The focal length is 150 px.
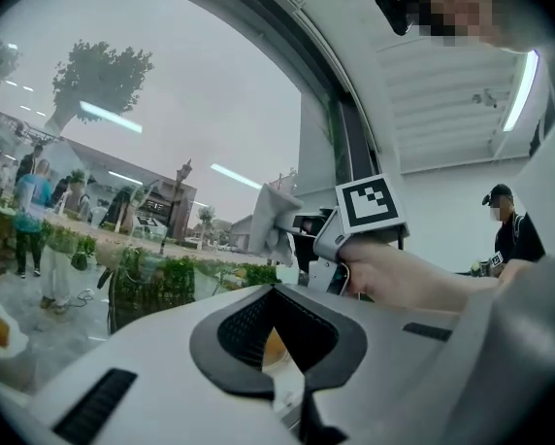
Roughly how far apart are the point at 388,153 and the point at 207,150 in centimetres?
199.3

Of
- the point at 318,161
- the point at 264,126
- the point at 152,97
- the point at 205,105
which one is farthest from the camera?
the point at 318,161

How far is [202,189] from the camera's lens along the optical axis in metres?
0.440

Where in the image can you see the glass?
[149,115]

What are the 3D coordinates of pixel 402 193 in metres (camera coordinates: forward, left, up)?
(1.339, -1.382, 0.297)

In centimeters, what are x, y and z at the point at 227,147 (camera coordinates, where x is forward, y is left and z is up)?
(51.0, 19.3, 29.4)

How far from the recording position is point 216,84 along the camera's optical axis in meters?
0.452

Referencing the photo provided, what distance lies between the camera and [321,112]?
0.997 m

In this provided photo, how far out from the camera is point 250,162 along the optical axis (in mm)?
582

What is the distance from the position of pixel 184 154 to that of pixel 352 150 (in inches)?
37.12

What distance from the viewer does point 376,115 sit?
1.086 metres

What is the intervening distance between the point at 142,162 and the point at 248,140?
425 mm

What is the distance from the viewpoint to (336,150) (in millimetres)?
928

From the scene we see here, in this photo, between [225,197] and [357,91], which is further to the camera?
[357,91]

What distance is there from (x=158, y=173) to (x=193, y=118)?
0.249 meters

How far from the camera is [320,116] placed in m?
0.982

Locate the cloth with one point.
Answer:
[272,221]

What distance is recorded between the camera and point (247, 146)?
575 mm

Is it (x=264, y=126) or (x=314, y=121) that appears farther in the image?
(x=314, y=121)
